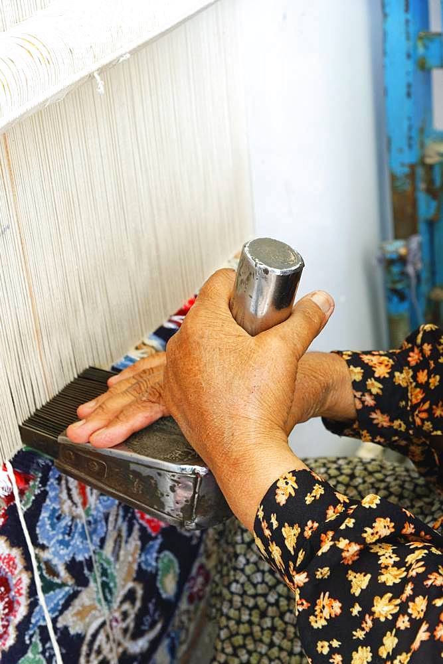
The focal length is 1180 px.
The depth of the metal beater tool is 0.805 meters.
